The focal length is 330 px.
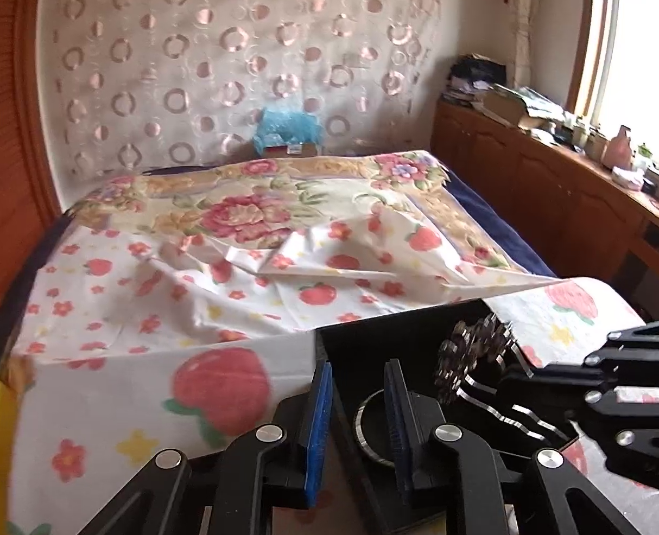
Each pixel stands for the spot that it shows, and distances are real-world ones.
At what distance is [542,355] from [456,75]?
6.958 feet

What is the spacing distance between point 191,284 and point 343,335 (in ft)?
1.471

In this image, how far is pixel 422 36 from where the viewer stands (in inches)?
64.30

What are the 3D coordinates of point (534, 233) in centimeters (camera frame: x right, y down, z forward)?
(97.8, -18.0, 138.5)

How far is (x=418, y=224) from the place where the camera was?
750 millimetres

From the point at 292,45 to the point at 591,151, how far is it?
1.690 m

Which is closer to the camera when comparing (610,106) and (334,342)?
(334,342)

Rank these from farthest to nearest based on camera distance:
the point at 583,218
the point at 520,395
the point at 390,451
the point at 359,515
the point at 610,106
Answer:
the point at 610,106 > the point at 583,218 > the point at 390,451 > the point at 359,515 > the point at 520,395

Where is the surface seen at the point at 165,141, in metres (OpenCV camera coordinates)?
(-0.958, -0.732, 1.676)

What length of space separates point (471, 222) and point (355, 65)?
4.236ft

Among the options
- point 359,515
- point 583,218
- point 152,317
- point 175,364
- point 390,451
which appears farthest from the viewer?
point 583,218

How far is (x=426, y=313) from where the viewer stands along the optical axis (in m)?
0.216

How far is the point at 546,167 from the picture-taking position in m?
1.252

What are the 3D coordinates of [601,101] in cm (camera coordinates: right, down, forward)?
(152.4, -100.2, 126.4)

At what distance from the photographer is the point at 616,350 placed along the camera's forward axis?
0.403 ft

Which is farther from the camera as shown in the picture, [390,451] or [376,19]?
[376,19]

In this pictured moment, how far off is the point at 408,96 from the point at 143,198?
1647 millimetres

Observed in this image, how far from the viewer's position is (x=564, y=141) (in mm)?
1328

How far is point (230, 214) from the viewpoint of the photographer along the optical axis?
987 mm

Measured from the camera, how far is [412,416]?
0.083m

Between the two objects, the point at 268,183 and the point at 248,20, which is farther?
the point at 248,20

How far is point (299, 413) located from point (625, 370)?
158mm

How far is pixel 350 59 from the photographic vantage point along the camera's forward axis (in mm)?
1675
